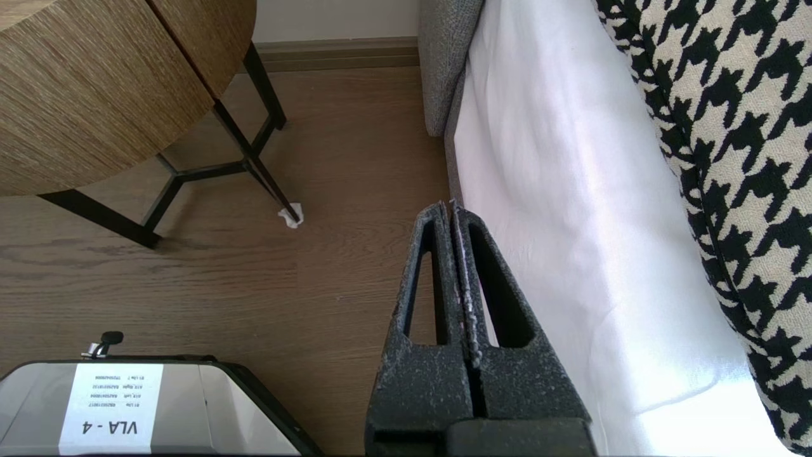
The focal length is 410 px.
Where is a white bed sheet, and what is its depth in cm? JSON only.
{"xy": [568, 181], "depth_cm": 23.9}
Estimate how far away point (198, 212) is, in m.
0.803
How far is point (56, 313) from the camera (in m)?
0.763
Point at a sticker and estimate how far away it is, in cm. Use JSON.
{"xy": [108, 423], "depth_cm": 46.0}
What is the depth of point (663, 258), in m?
0.204
